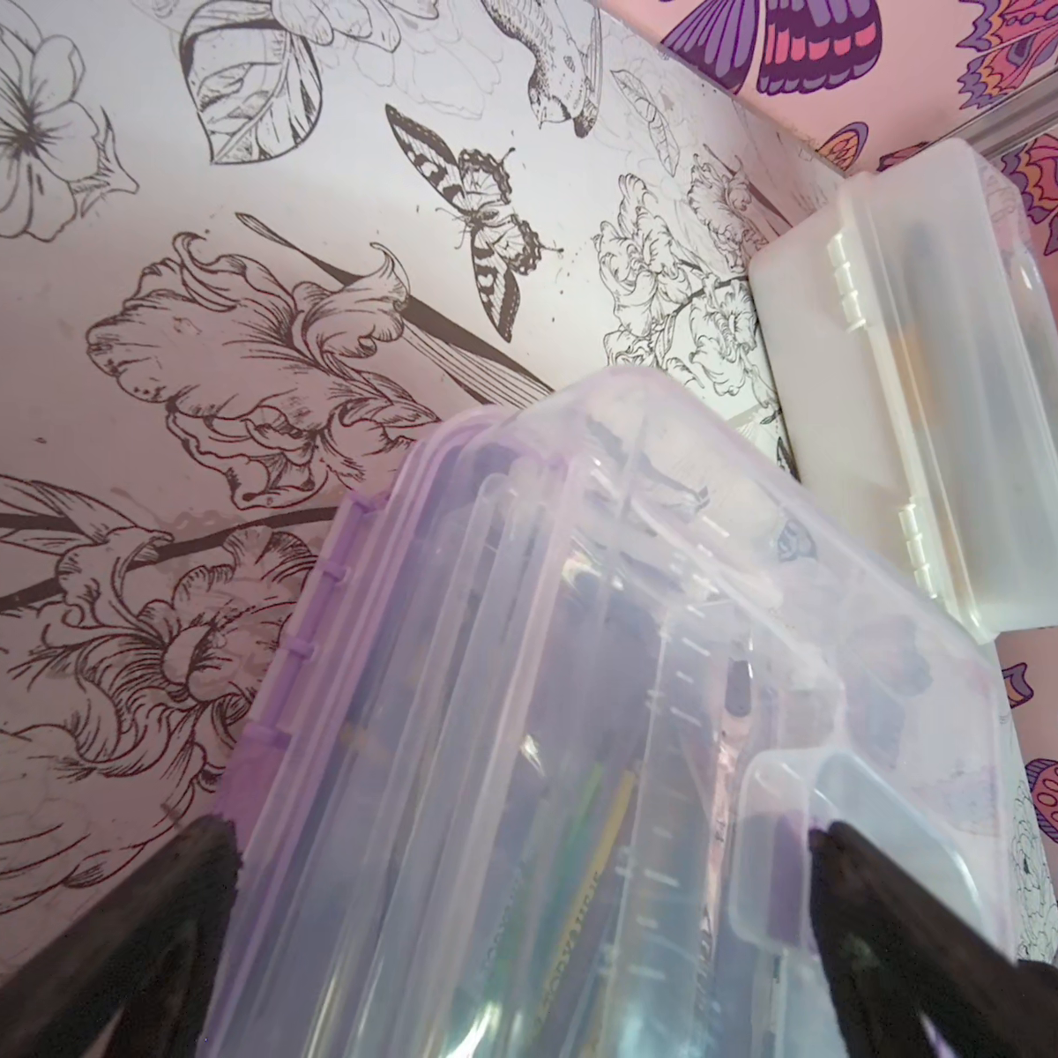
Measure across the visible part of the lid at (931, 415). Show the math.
Actual size ≈ 25.7 cm
Edge pixels: (864, 173), (993, 635)
Apparent size = √((993 - 864)² + (635 - 173)²) = 480 px
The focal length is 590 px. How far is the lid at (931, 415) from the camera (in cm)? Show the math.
Distance from the camera = focal length · actual size / apparent size = 590 · 25.7 / 480 = 31.6 cm
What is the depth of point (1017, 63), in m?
0.519
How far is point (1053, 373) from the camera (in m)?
0.345
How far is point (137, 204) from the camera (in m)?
0.174
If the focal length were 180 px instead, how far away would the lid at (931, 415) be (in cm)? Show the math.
Distance from the camera = focal length · actual size / apparent size = 180 · 25.7 / 480 = 9.6 cm
